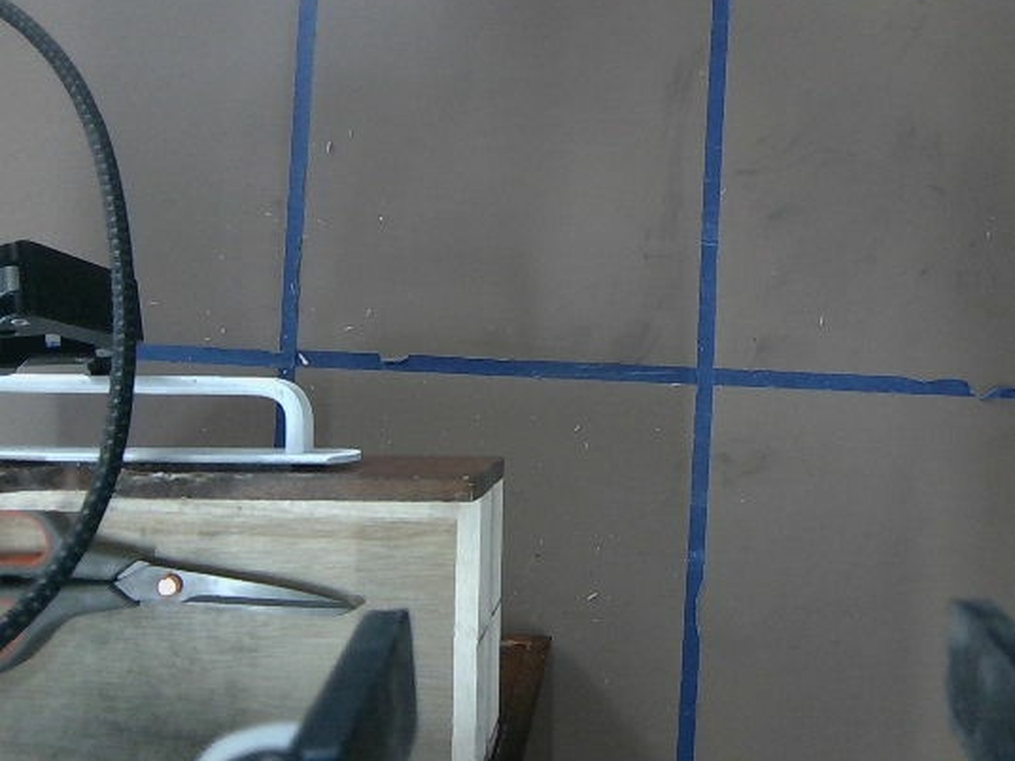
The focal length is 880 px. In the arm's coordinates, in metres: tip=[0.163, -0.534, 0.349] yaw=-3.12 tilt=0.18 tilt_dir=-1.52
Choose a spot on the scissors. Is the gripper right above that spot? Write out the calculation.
Scissors: at (116, 576)
Going straight down, the gripper lands at: (641, 456)
Gap right in the picture ≈ -0.225 m
Gap up in the picture ≈ -0.034 m
Picture right, in the arm's axes = (cos(yaw), sin(yaw)) = (cos(-3.12), sin(-3.12)) = (-1.000, -0.022)
Picture up, in the arm's axes = (-sin(yaw), cos(yaw)) = (0.022, -1.000)
Move = gap right * picture right + gap up * picture up = -0.225 * (-1.000, -0.022) + (-0.034) * (0.022, -1.000) = (0.224, 0.039) m
Goal = tip + move = (0.163, -0.534) + (0.224, 0.039) = (0.387, -0.495) m
Length of the move = sqrt(0.224^2 + 0.039^2) = 0.227 m
Lined up (within 0.02 m)? 0.227 >= 0.02, so no
